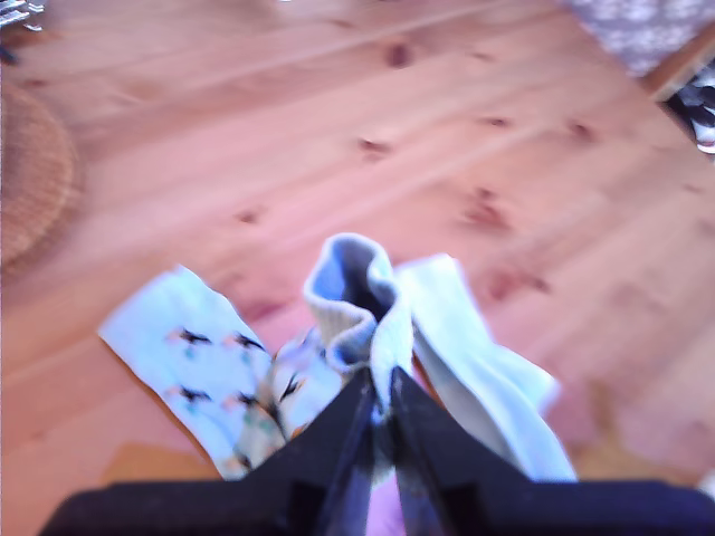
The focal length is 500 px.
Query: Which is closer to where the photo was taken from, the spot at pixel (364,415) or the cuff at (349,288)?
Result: spot at pixel (364,415)
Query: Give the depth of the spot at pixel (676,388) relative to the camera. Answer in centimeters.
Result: 47.2
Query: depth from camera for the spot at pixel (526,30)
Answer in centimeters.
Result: 65.9
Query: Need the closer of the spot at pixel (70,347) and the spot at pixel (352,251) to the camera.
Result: spot at pixel (352,251)
